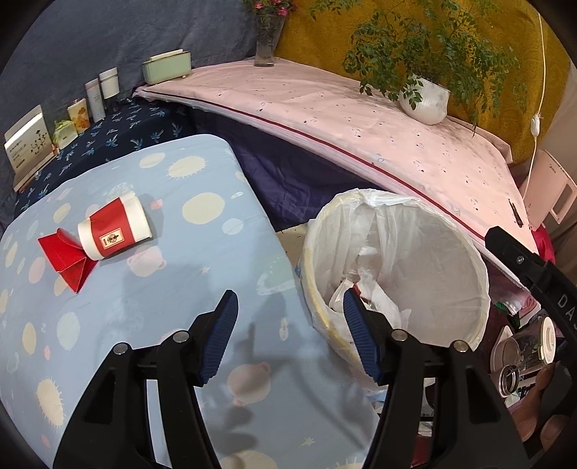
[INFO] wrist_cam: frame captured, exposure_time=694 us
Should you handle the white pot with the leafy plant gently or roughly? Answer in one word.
Gently
How far back is the trash bin at x=450, y=252 relative to the light blue spotted cloth at x=151, y=318, as seen by the camera?
100 mm.
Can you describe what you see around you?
I see a table covered with a light blue cloth with pale dots, and a red and white roll-shaped item lying on it. Beside the table is a bin lined with a whitish plastic bag, with some crumpled material inside. Behind them are surfaces draped in pink and dark blue cloth, holding a potted plant and some containers.
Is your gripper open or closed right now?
My gripper is open.
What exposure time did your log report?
The log reported an exposure time of 694 us.
